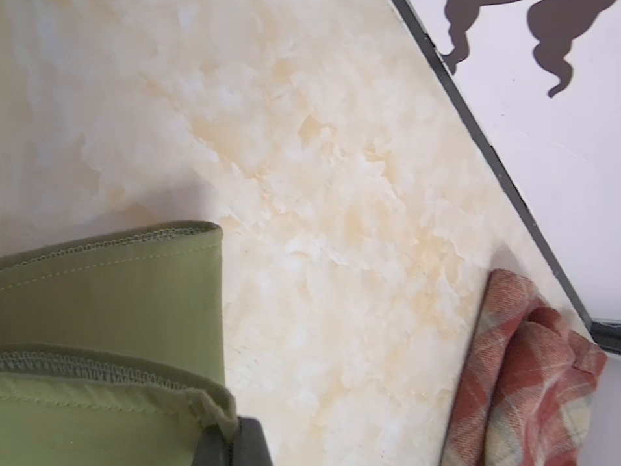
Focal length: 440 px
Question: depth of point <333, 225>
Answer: roughly 28.9 cm

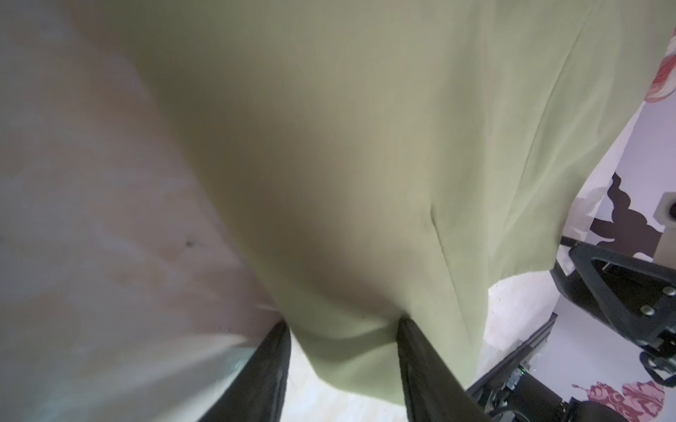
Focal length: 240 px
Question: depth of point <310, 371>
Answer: roughly 11.0 cm

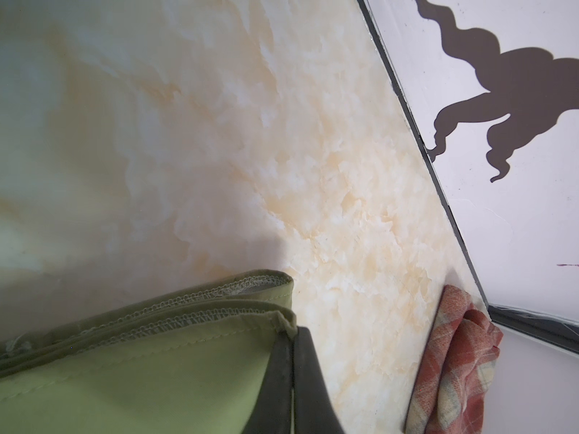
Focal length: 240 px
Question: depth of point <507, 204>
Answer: roughly 35.4 cm

